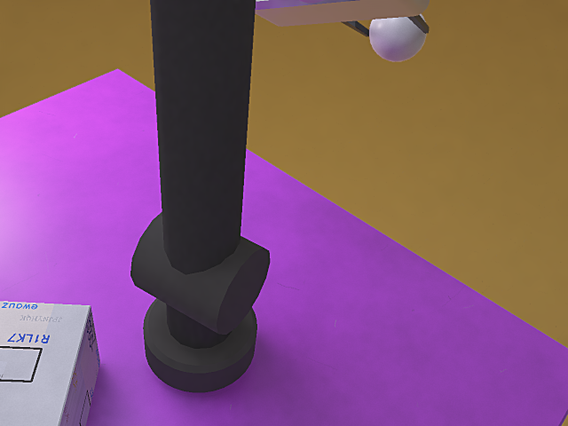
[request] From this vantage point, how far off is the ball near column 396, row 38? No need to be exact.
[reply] roughly 61 cm
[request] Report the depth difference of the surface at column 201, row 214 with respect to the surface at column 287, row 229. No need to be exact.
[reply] roughly -25 cm
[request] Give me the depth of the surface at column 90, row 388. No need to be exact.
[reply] roughly 46 cm
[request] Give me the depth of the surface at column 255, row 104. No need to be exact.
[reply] roughly 197 cm
